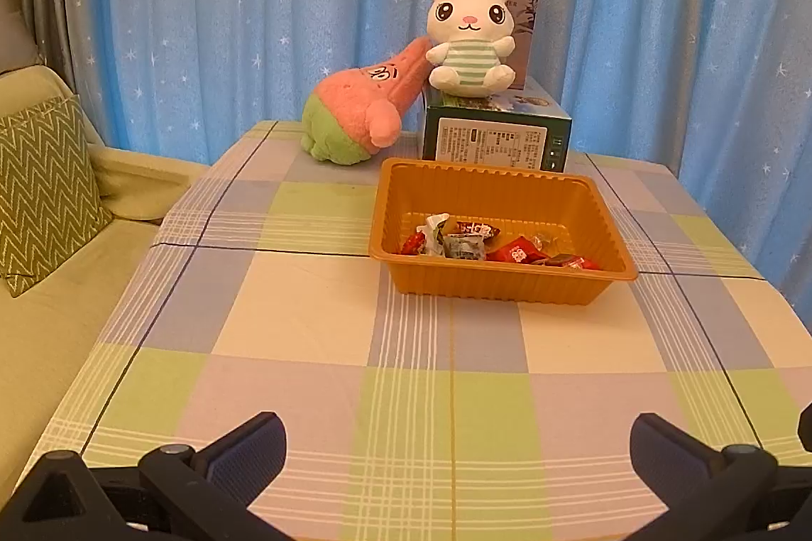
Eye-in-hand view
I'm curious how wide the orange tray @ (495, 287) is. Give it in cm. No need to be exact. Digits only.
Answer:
28
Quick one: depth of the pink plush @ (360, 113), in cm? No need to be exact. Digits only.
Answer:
74
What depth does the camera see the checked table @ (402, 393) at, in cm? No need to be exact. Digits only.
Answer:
45
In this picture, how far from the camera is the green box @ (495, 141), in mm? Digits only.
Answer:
720
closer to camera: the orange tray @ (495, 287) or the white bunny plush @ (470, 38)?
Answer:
orange tray
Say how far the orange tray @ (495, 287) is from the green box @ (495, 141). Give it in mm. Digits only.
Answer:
267
